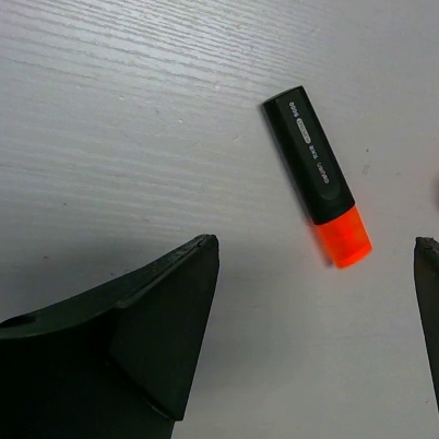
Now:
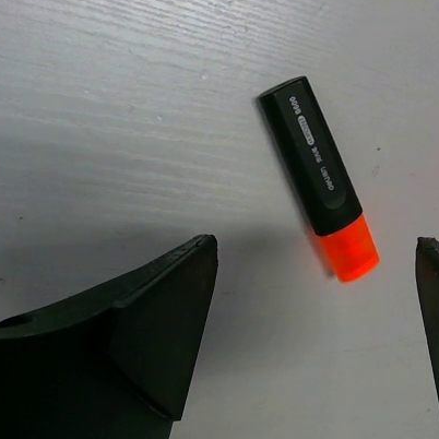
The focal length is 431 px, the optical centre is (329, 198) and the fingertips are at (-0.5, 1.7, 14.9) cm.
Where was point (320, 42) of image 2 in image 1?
[314, 58]
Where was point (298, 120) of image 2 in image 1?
[297, 122]
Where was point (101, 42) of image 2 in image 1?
[134, 58]
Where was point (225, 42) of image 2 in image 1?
[234, 58]
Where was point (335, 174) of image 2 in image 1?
[330, 169]
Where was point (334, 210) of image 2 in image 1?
[330, 200]
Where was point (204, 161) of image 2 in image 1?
[217, 158]
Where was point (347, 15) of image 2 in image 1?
[336, 36]
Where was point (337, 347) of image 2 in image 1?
[336, 333]
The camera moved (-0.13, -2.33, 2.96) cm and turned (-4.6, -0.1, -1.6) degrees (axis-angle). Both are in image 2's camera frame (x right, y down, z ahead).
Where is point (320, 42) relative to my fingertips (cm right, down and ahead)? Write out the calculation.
Match in image 1: (314, 58)
Lens distortion: small
Corrected for the turn = (314, 58) rotated by (4.6, 0.1, 1.6) degrees = (319, 18)
Shift in y = 18 - 42 = -24 px
Pixels from centre = 18 - 198 = -180 px
Depth = (focal length * move down - pixels from centre * move ahead) / shift = (431 * (-2.33) - (-180) * 2.96) / (-24) = (-1004.23 - (-532.8)) / (-24) = -471.43 / (-24) = 19.6 cm
Right of the camera = (x - centre x) * depth / focal length = (320 - 329) * 19.6 / 431 = -0.4 cm
Down from the camera = (y - centre y) * depth / focal length = (42 - 198) * 19.6 / 431 = -7.1 cm
From the fingertips = (right, down, depth) - fingertips = (-0.4, -7.1, 19.6) - (-0.5, 1.7, 14.9) = (0.1, -8.8, 4.7) cm
Would closing now pinch that exact spot? no
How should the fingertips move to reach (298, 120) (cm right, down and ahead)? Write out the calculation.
Match in image 1: (297, 122)
Lens distortion: small
Corrected for the turn = (297, 122) rotated by (4.6, 0.1, 1.6) degrees = (300, 85)
Shift in y = 85 - 120 = -35 px
Pixels from centre = 85 - 198 = -113 px
Depth = (focal length * move down - pixels from centre * move ahead) / shift = (431 * (-2.33) - (-113) * 2.96) / (-35) = (-1004.23 - (-334.48)) / (-35) = -669.75 / (-35) = 19.1 cm
Right of the camera = (x - centre x) * depth / focal length = (298 - 329) * 19.1 / 431 = -1.4 cm
Down from the camera = (y - centre y) * depth / focal length = (120 - 198) * 19.1 / 431 = -3.5 cm
From the fingertips = (right, down, depth) - fingertips = (-1.4, -3.5, 19.1) - (-0.5, 1.7, 14.9) = (-0.9, -5.2, 4.2) cm
Would closing now pinch that exact spot? no
